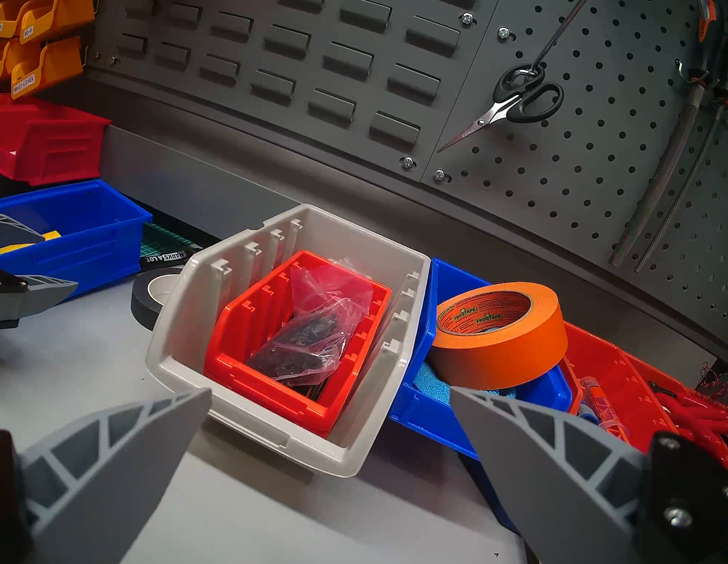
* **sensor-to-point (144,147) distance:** 40.2 centimetres
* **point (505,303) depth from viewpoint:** 31.5 centimetres
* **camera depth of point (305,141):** 40.2 centimetres
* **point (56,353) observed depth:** 26.4 centimetres
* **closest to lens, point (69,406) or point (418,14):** point (69,406)
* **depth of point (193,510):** 21.0 centimetres
